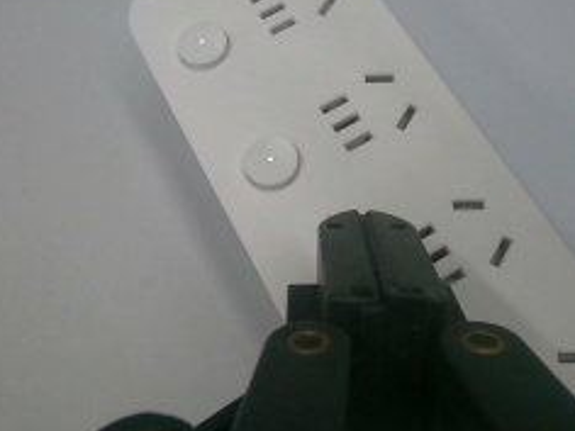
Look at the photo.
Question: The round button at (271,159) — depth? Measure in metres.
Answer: about 0.133m

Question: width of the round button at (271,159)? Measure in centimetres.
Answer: about 1.4cm

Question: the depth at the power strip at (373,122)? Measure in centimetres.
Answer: about 13.5cm

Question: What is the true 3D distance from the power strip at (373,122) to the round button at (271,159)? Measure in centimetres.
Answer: about 2.8cm

